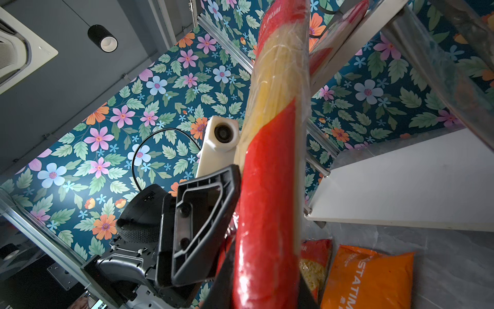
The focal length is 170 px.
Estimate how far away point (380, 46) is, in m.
0.455
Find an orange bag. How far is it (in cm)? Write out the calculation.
Position in the image: (369, 281)
Edges: (329, 276), (412, 282)
Span in the image = √((412 - 329)² + (282 - 276)²) = 83 px
True span ≈ 15.4 cm
Depth = focal length × true span / span in the image = 170 × 15.4 / 83 = 31.5 cm
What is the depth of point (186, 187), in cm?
14.3
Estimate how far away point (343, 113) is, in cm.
70.8
